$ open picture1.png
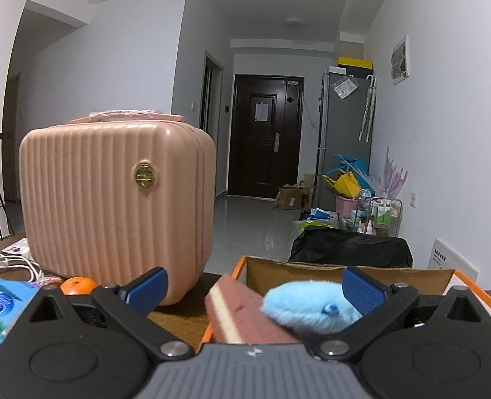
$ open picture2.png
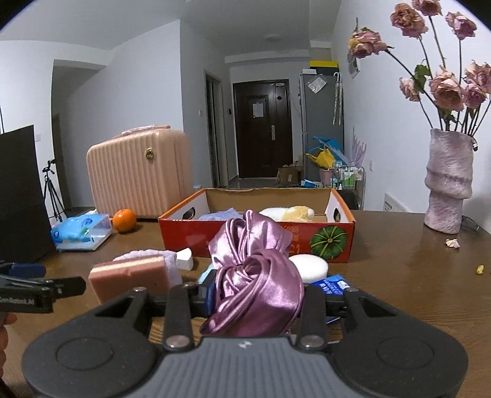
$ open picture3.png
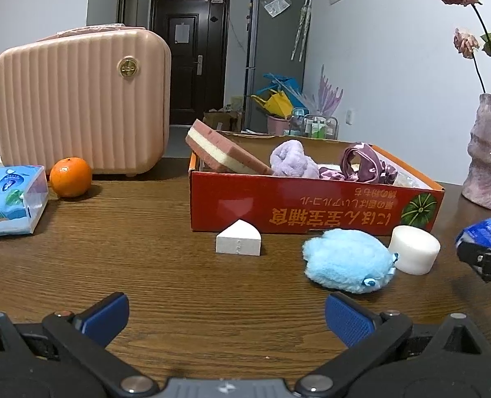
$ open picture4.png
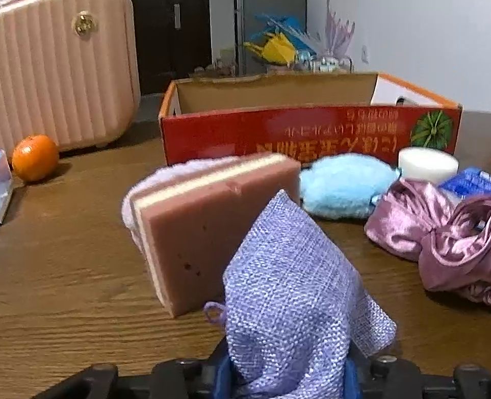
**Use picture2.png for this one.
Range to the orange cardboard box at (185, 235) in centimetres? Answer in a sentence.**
In camera coordinates, the orange cardboard box at (185, 235) has a depth of 38.4 cm.

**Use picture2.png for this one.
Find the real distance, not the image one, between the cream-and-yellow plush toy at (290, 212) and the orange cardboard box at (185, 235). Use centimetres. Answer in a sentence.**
Measured in 3D, the distance from the cream-and-yellow plush toy at (290, 212) to the orange cardboard box at (185, 235) is 19.5 cm.

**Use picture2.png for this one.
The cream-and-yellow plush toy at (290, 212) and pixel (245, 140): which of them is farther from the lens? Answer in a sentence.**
Of the cream-and-yellow plush toy at (290, 212) and pixel (245, 140), the one farther from the camera is pixel (245, 140).

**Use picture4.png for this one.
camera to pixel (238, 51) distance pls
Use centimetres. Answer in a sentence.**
Measured from the camera, pixel (238, 51) is 298.0 cm away.

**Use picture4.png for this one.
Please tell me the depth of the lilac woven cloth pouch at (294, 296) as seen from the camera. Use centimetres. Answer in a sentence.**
The lilac woven cloth pouch at (294, 296) is at a depth of 12.5 cm.

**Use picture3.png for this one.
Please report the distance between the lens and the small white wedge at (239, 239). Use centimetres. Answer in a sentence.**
From where the picture was taken, the small white wedge at (239, 239) is about 30.1 cm away.

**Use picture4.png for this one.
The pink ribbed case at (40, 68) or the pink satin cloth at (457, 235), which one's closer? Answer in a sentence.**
Checking the pink satin cloth at (457, 235) against the pink ribbed case at (40, 68), the one with less depth is the pink satin cloth.

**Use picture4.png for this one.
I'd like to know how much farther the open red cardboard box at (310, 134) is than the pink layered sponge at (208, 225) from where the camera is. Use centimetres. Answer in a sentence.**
Subtracting the depth of the pink layered sponge at (208, 225) from that of the open red cardboard box at (310, 134) gives 16.5 cm.

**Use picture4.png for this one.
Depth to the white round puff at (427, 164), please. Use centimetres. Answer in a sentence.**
Along the camera's viewing axis, the white round puff at (427, 164) is 32.7 cm out.

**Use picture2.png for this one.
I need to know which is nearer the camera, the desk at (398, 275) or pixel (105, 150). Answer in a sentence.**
The desk at (398, 275) and pixel (105, 150) differ in depth, and the closer of them is the desk at (398, 275).

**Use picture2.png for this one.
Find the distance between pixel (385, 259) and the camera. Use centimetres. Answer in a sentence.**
The camera is separated from pixel (385, 259) by 34.2 cm.

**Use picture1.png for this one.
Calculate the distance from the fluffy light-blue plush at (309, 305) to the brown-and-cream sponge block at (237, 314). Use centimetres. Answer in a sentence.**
From the fluffy light-blue plush at (309, 305) to the brown-and-cream sponge block at (237, 314) it is 5.3 cm.

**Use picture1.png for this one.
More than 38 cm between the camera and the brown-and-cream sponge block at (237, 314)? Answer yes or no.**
No.

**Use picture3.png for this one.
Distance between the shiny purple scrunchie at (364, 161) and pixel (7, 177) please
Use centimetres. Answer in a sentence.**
Going straight from the shiny purple scrunchie at (364, 161) to pixel (7, 177) covers 42.8 cm.

